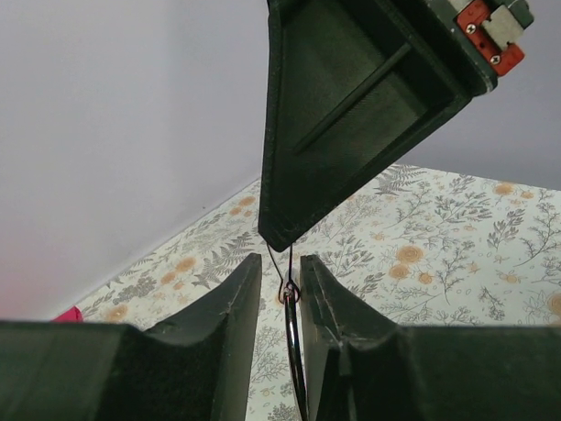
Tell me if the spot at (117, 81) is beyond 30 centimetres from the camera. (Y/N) Y
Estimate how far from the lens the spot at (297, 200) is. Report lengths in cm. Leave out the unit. 12.2
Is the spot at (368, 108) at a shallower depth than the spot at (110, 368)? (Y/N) N
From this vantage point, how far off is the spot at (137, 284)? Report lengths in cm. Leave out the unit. 68.1
